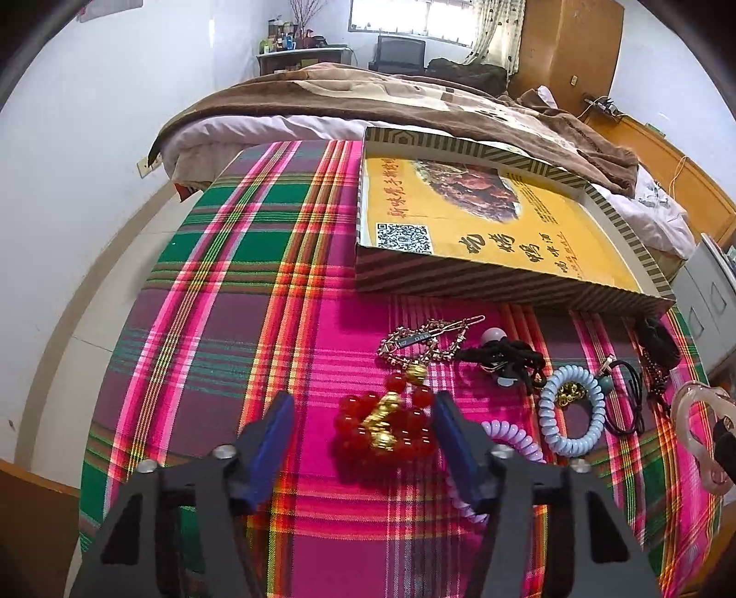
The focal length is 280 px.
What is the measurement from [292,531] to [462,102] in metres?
1.39

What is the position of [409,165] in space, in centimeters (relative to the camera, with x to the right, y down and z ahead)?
(4.9, -17.2, 27.6)

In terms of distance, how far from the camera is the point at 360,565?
0.08 m

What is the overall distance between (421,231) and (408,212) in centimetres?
2.6

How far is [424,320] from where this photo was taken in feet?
0.52

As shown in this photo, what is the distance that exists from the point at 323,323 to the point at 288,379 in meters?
0.04

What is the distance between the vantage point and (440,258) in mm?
138

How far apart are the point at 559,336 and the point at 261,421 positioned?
0.602ft

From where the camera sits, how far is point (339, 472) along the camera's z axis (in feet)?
0.36

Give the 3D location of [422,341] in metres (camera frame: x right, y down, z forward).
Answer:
(0.031, 0.010, 0.149)

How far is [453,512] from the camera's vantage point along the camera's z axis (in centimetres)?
9.9

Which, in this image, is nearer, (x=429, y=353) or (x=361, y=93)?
(x=429, y=353)

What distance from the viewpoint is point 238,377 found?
13.1 centimetres

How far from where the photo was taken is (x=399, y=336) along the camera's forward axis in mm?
148

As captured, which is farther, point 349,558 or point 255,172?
point 255,172

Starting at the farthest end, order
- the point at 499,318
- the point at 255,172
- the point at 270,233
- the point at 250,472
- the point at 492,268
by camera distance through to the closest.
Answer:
the point at 255,172
the point at 270,233
the point at 499,318
the point at 492,268
the point at 250,472

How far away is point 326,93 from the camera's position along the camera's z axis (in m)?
0.64

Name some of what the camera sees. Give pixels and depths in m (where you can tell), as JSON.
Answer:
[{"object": "plaid cloth", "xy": [207, 322], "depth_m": 0.148}, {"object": "red bead bracelet", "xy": [391, 428]}]
